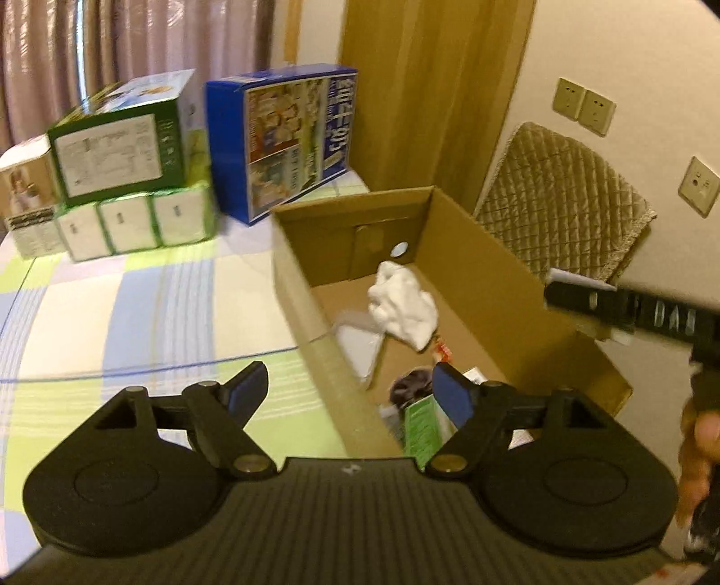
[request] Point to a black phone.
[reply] I can't see the black phone here.
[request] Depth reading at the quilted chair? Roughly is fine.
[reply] 633 millimeters
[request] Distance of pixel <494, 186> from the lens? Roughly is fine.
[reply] 808 millimeters
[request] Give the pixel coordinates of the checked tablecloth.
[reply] <134, 315>
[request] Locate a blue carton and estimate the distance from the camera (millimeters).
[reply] <288, 144>, 497 millimeters
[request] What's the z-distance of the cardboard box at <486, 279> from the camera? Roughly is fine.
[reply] 368 millimeters
